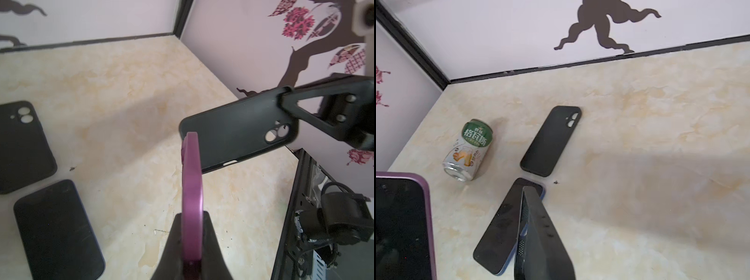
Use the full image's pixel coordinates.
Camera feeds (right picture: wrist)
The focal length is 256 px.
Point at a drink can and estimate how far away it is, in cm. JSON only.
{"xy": [468, 150], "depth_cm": 50.5}
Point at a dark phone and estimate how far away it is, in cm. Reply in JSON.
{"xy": [500, 227], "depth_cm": 42.6}
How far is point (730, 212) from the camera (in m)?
0.31
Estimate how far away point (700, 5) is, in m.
0.47
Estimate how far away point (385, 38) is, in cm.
75.0
